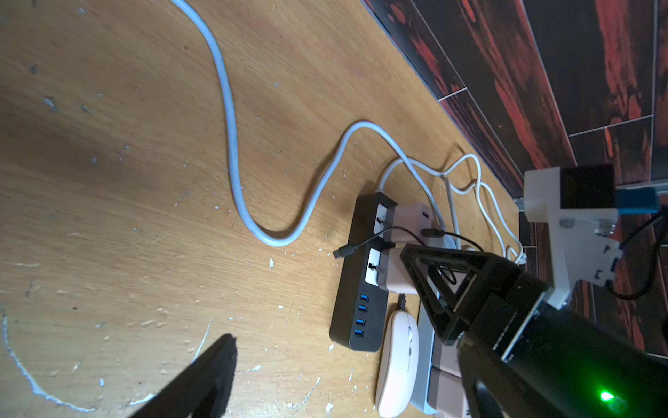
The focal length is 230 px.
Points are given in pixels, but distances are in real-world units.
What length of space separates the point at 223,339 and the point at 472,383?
0.300 feet

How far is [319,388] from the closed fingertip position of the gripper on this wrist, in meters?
0.180

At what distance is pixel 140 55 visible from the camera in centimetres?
16.6

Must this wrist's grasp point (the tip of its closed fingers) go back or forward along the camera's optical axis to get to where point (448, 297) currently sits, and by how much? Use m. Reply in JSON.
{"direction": "forward", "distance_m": 0.093}

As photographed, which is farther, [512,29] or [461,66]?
[461,66]

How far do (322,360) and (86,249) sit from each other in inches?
8.04

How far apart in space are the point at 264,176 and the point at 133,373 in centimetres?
15.6

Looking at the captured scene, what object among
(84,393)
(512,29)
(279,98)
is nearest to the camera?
(84,393)

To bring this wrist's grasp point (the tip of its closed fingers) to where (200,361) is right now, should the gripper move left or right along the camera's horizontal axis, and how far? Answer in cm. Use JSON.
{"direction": "left", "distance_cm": 4.6}

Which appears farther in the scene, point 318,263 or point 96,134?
point 318,263

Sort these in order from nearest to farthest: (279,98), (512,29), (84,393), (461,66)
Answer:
(84,393) < (279,98) < (512,29) < (461,66)

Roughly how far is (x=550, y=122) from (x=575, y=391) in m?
0.507

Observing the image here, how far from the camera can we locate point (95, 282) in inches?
5.58

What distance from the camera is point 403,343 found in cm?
28.8

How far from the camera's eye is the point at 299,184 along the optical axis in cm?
24.0

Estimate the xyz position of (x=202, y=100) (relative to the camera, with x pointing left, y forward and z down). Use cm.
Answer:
(11.3, 18.9, -8.4)

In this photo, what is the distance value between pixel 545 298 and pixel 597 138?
21.06 inches

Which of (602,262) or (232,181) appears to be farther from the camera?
(232,181)

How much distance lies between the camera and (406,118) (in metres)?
0.383

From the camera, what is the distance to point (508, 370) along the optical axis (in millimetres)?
73

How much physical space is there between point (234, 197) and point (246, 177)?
0.84 inches

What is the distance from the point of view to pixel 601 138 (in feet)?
1.522

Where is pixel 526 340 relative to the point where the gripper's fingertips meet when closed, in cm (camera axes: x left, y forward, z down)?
(-11.2, 4.8, 2.3)

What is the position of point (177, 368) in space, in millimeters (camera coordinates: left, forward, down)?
(115, 163, 102)

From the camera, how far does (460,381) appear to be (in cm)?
28.0

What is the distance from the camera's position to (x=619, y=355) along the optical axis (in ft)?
0.403

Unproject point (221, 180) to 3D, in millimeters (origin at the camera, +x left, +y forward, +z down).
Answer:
(100, 193, -24)
